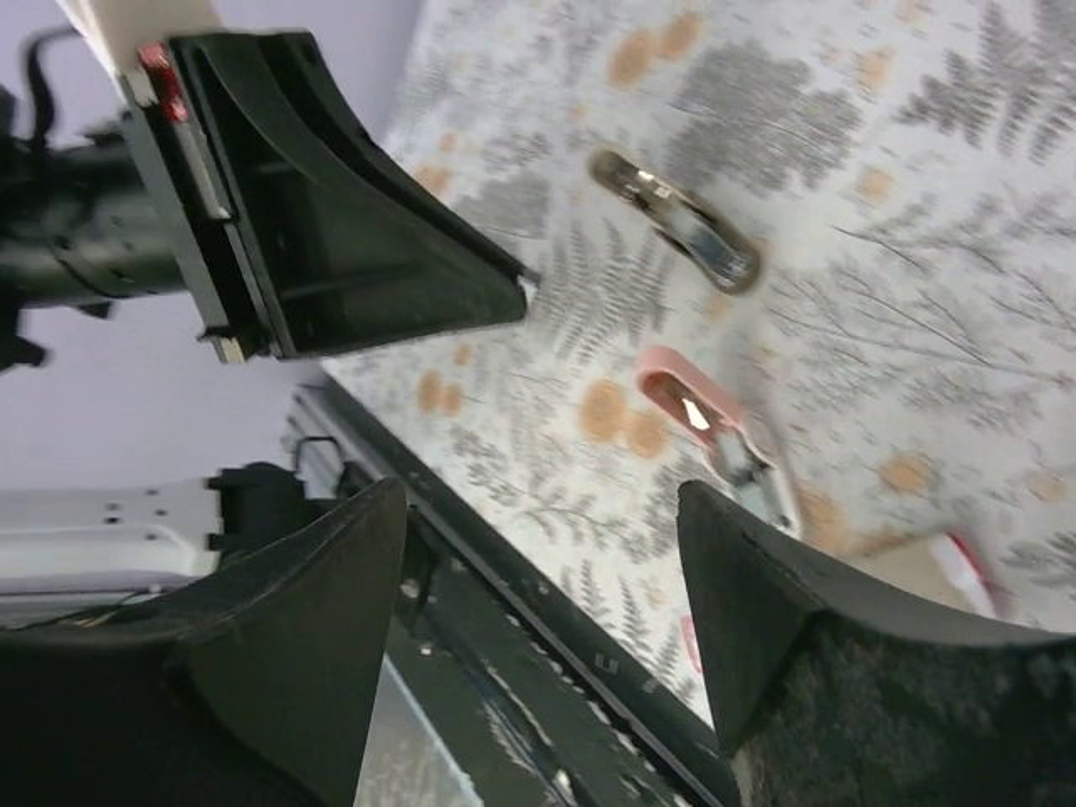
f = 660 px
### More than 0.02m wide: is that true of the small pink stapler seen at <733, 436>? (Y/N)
Y.

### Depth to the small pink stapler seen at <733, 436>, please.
31.0cm or so.

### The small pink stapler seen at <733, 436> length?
10.5cm end to end.

